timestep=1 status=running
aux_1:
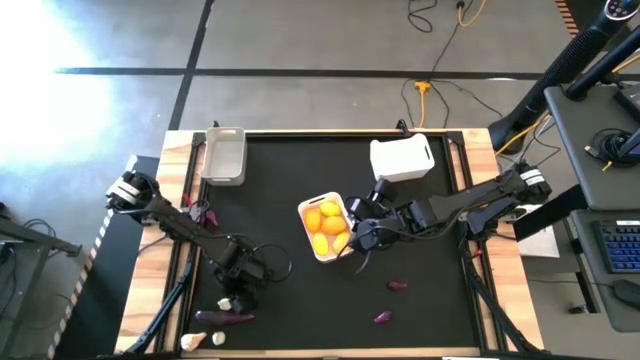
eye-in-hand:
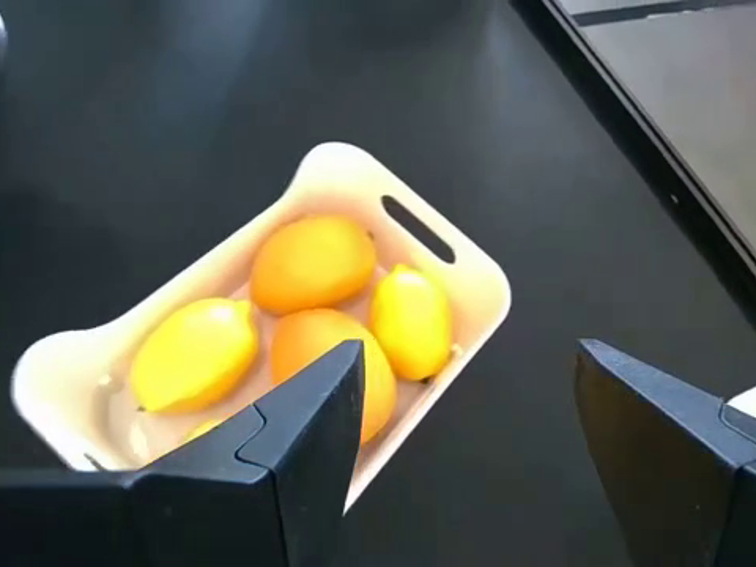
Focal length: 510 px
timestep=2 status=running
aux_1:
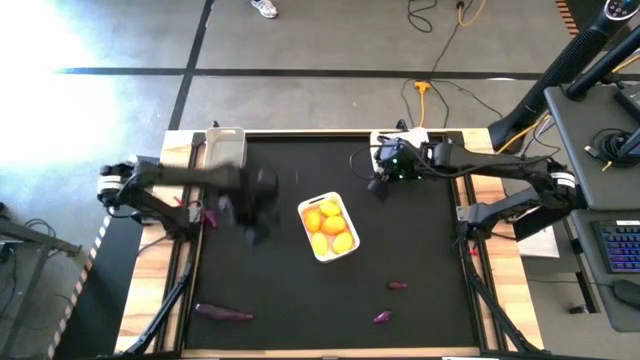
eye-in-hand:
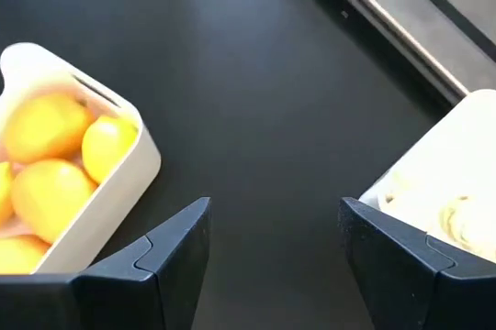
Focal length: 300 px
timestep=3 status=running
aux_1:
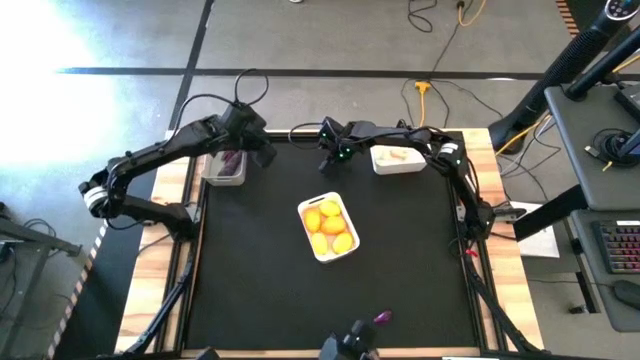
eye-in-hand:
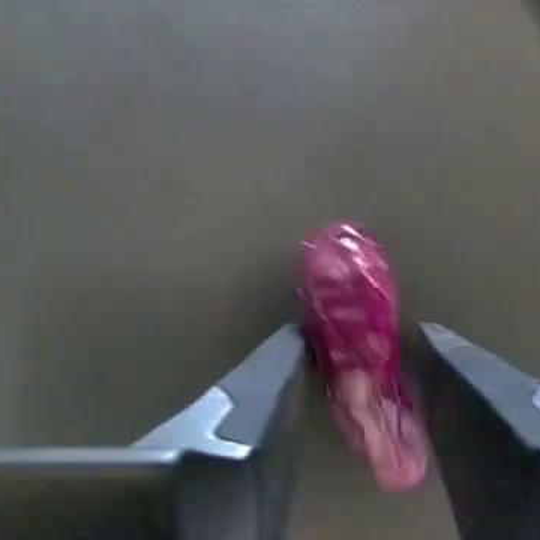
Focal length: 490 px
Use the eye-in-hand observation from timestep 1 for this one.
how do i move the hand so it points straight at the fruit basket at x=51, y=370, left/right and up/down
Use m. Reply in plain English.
0.172 meters left and 0.052 meters down, then it's aligned.
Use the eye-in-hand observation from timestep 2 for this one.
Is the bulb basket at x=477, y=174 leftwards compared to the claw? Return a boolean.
false
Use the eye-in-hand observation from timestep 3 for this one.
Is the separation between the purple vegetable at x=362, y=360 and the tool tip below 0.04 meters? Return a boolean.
true
